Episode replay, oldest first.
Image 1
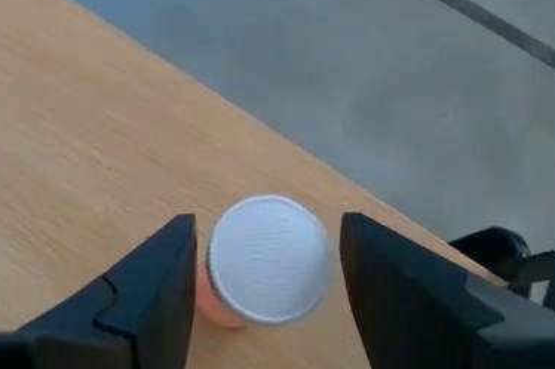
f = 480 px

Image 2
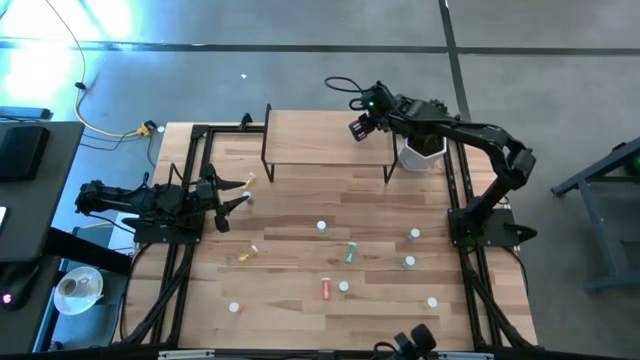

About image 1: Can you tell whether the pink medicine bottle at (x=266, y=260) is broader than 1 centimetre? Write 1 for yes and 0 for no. 1
